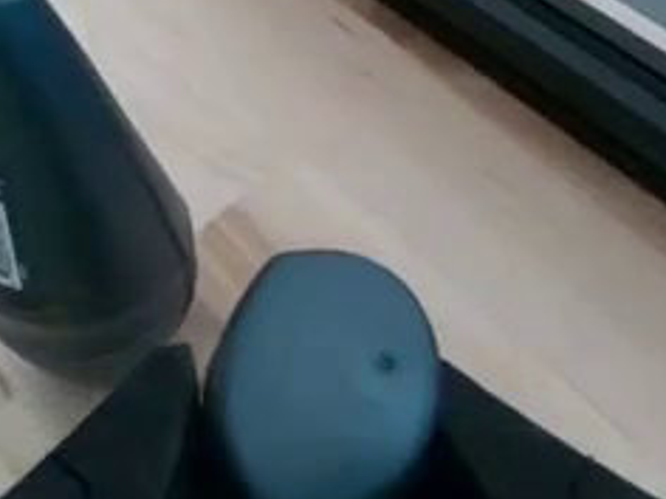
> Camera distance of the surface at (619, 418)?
From where the picture was taken, the surface at (619, 418) is about 19.7 cm away.
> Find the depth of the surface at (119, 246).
The surface at (119, 246) sits 14.5 cm from the camera.
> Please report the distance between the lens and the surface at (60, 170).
The range from the camera to the surface at (60, 170) is 12.6 cm.
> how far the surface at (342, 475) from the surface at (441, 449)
Measured in 3D, the distance from the surface at (342, 475) to the surface at (441, 449) is 1.0 cm.
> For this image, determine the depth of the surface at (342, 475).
The estimated depth of the surface at (342, 475) from the camera is 7.9 cm.
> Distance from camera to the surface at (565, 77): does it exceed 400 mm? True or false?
False.
